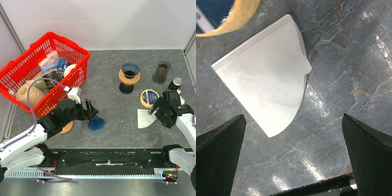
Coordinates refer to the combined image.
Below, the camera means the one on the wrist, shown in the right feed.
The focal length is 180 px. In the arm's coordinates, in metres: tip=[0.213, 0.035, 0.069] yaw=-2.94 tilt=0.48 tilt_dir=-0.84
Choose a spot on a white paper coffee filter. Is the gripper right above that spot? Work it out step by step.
White paper coffee filter: pixel (266, 91)
Going straight down, the gripper lands at: (306, 91)
Error right in the image ≈ -0.048 m
Error up in the image ≈ -0.005 m
Image right, in the arm's axes = (cos(yaw), sin(yaw)) = (cos(-2.94), sin(-2.94)) = (-0.980, -0.200)
Image up, in the arm's axes = (-sin(yaw), cos(yaw)) = (0.200, -0.980)
Move = error right · image right + error up · image up = -0.048 · (-0.980, -0.200) + (-0.005) · (0.200, -0.980) = (0.046, 0.015) m
New position = tip + move = (0.213, 0.035) + (0.046, 0.015) = (0.259, 0.050) m
Distance to move = √(0.046² + 0.015²) = 0.048 m
Lined up (within 0.02 m)? 0.048 ≥ 0.02, so no
